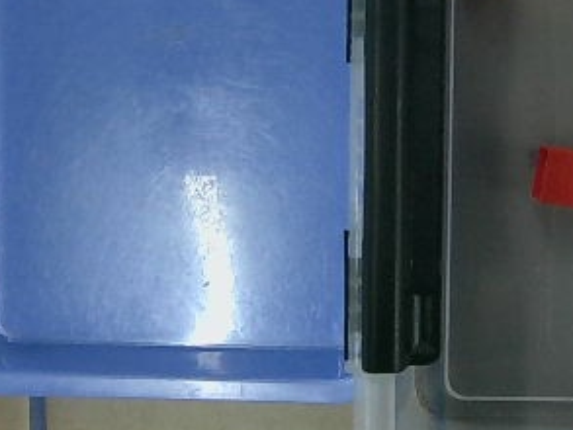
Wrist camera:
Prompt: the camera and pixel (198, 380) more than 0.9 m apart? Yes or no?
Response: no

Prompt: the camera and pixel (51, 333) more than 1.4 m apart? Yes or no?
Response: no

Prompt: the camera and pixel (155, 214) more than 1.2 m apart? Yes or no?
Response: no

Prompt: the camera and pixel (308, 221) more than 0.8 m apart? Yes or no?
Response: no

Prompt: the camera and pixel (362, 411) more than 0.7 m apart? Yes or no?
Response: no

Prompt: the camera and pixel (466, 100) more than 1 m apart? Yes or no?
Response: no

